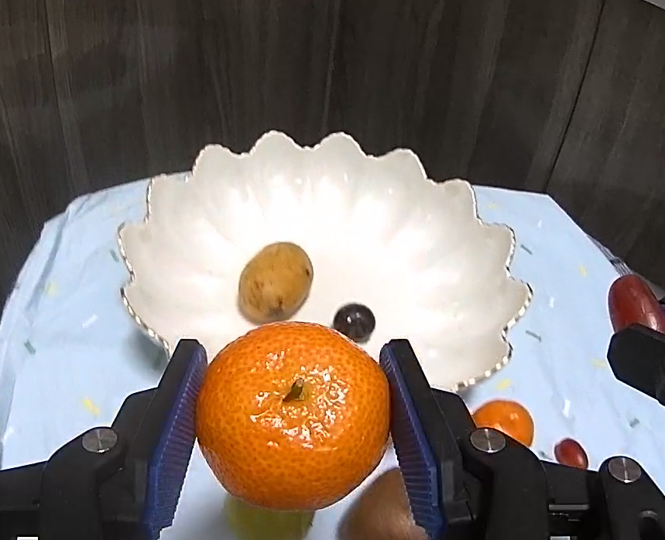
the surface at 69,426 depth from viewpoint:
0.251 metres
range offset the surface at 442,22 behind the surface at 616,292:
0.409 metres
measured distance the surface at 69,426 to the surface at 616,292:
0.292 metres
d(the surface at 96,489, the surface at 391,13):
0.665 metres
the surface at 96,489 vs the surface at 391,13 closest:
The surface at 96,489
